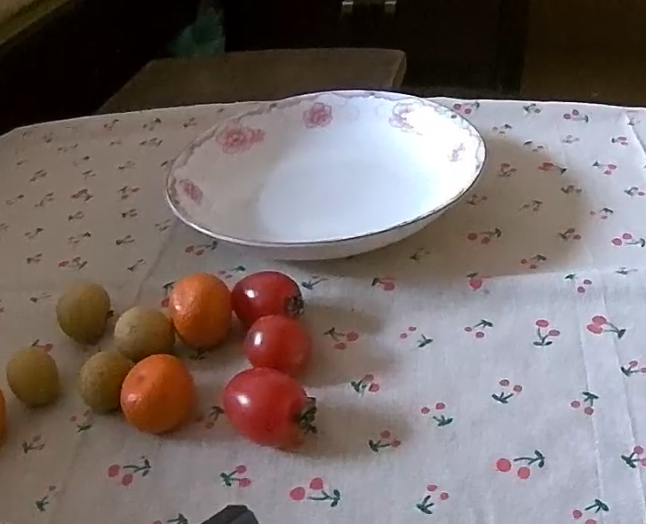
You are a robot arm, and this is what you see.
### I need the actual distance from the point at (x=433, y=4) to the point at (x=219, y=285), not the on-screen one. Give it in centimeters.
93.4 cm

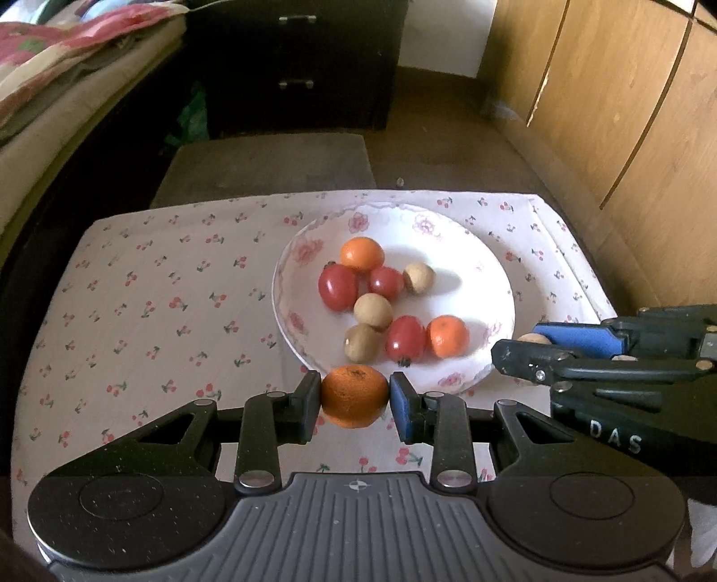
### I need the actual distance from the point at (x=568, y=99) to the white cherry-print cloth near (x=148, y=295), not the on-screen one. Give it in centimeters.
106.6 cm

